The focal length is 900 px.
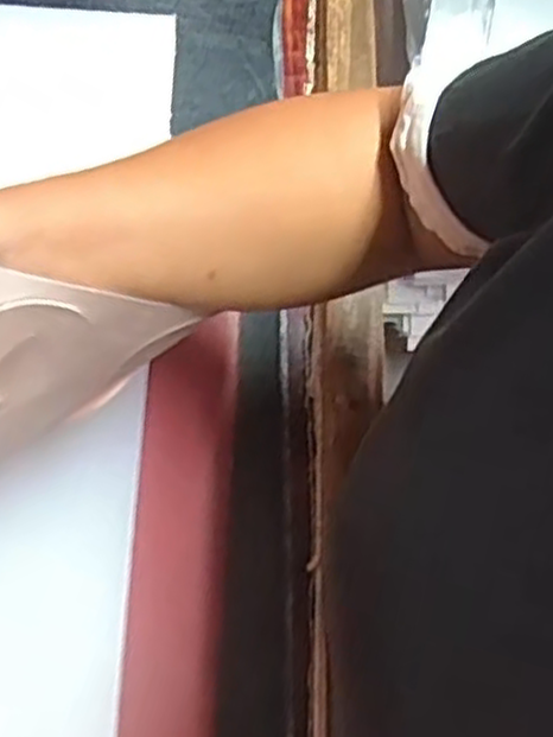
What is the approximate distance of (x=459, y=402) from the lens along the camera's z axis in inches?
10.22

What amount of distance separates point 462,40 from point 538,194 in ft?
2.223

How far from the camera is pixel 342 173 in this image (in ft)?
1.171

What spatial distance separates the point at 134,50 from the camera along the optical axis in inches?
22.05

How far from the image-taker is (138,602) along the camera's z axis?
45.0 centimetres

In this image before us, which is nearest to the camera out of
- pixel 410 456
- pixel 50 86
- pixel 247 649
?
pixel 410 456

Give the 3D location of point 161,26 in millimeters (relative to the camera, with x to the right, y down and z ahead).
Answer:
(-75, -224, 561)

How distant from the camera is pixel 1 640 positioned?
436 mm

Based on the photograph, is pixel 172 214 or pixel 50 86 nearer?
pixel 172 214

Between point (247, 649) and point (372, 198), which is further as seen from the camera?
point (247, 649)

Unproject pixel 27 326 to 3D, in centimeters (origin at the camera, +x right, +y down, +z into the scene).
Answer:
(-9.3, -1.6, 33.6)

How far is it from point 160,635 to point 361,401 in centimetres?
15.0

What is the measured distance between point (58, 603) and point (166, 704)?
0.218 ft

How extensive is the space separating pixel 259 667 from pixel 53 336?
8.05 inches

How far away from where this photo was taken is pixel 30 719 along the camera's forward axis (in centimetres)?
43.6

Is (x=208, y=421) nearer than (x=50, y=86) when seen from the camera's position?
Yes

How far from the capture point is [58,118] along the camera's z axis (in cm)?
55.7

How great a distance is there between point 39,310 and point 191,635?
194 mm

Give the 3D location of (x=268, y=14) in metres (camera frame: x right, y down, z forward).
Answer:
(-0.005, -0.250, 0.605)

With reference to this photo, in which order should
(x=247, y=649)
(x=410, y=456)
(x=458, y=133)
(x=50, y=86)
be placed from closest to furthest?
1. (x=410, y=456)
2. (x=458, y=133)
3. (x=247, y=649)
4. (x=50, y=86)

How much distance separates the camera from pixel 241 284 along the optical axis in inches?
14.24

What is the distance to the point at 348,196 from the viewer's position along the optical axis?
1.173 ft

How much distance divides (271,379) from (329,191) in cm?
18.0
